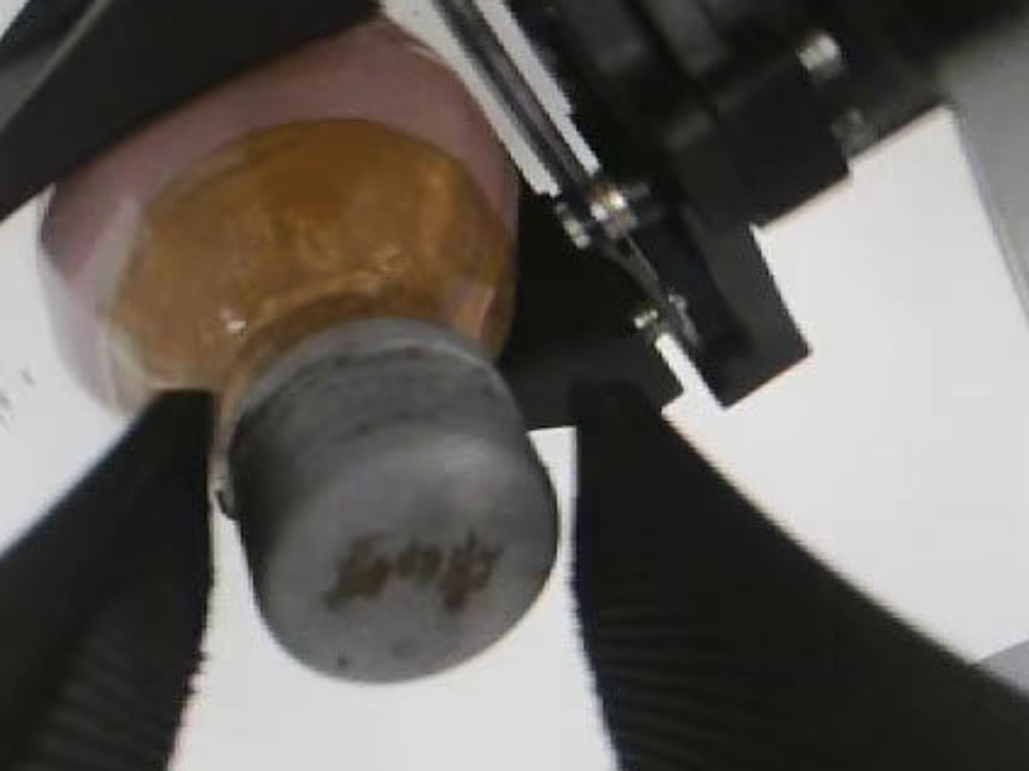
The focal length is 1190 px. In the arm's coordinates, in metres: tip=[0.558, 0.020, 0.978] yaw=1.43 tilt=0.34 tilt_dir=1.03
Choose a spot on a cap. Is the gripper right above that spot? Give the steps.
Cap: at (388, 511)
Spot straight below the gripper: (400, 484)
Offset right in the picture: about -0.005 m
Offset up in the picture: about 0.009 m (measured parallel to the ground, though from here the point appears below the landing spot)
Picture right, in the arm's axes = (cos(yaw), sin(yaw)) = (cos(1.43), sin(1.43)) = (0.140, 0.990)
Picture up, in the arm's axes = (-sin(yaw), cos(yaw)) = (-0.990, 0.140)
Move = offset right * picture right + offset up * picture up = -0.005 * (0.140, 0.990) + 0.009 * (-0.990, 0.140) = (-0.010, -0.004) m
Target = tip + move = (0.558, 0.020) + (-0.010, -0.004) = (0.548, 0.016) m
Distance to move = sqrt((-0.010)^2 + (-0.004)^2) = 0.011 m
Lined up (within 0.02 m)? 0.011 < 0.02, so yes
